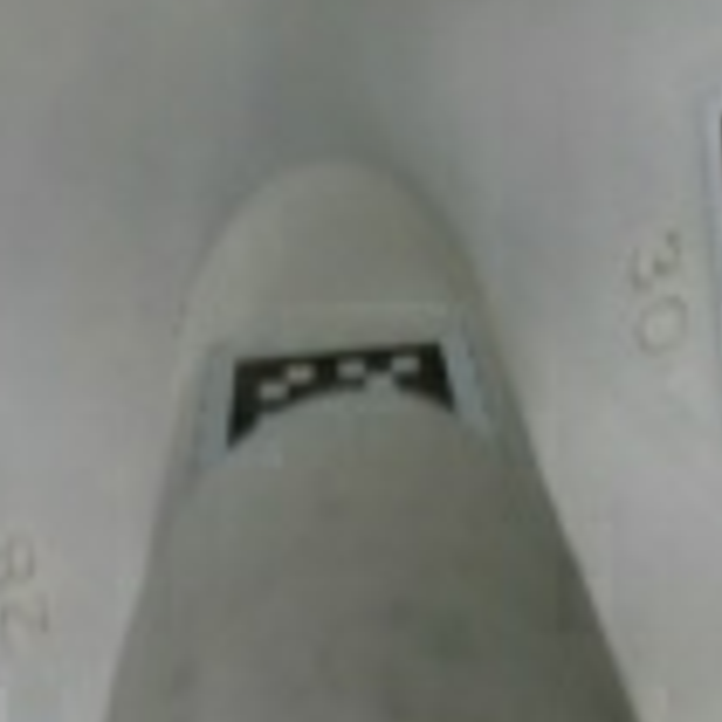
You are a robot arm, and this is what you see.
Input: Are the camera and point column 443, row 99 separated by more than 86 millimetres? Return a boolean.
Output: true
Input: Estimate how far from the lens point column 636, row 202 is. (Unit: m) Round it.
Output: Around 0.14 metres.
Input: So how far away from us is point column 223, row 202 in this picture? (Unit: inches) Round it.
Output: I'd say 5 inches.
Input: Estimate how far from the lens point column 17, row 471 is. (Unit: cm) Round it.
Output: 14 centimetres.
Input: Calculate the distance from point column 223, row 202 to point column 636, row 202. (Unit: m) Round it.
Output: Best guess: 0.05 metres.
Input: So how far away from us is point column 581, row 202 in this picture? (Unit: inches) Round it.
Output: Maybe 5 inches.
